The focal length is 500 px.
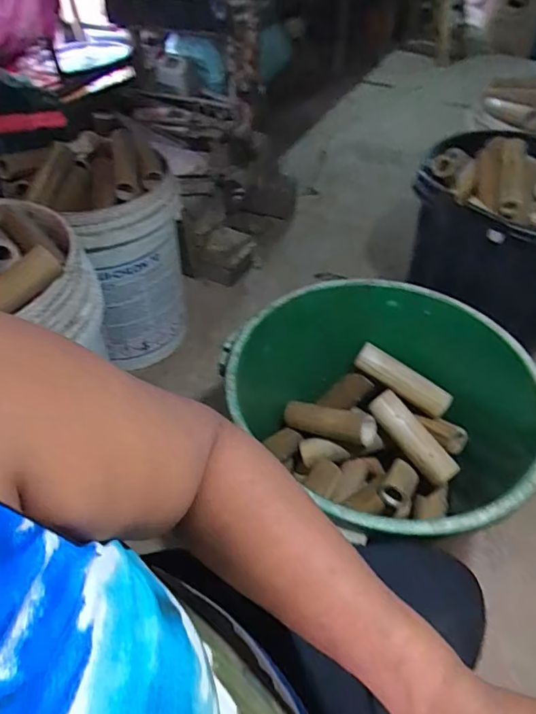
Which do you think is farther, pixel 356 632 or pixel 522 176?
pixel 522 176

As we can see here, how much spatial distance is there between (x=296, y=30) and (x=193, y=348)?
1.709m

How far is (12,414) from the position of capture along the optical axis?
0.258m

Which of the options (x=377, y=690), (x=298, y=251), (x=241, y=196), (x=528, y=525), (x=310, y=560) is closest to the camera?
(x=377, y=690)

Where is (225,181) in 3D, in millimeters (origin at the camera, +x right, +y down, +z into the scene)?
(-129, -530, 1512)

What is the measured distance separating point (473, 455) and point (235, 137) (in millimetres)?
1148

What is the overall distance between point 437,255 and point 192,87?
4.704ft

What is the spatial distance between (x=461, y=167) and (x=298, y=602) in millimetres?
1202

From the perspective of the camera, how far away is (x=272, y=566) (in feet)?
1.024

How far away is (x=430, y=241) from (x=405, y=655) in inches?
40.28

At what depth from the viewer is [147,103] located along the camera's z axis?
1928 mm

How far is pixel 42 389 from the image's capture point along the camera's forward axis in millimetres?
258

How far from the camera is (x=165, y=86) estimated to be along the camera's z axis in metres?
2.079

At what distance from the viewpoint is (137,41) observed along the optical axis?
2.071 m

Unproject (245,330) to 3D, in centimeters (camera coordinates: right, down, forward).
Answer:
(-3.5, -4.0, 77.1)

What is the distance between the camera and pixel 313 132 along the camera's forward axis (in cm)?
236.7

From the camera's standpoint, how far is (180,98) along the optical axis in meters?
2.076

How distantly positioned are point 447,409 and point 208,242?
37.31 inches

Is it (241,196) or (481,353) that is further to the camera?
(241,196)

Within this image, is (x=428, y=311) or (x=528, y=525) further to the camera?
(x=528, y=525)

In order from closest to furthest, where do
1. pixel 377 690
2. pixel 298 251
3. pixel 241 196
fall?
pixel 377 690 < pixel 241 196 < pixel 298 251

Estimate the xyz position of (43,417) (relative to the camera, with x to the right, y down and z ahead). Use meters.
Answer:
(-0.117, 0.031, 0.260)

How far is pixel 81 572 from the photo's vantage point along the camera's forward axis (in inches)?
8.76
